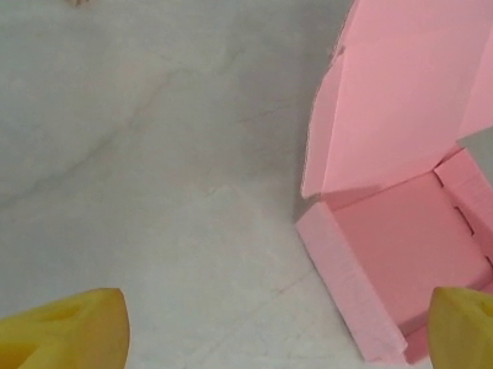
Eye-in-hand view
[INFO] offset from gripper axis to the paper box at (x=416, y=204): 0.115 m right and 0.151 m down
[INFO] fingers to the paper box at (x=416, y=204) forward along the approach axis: 0.256 m
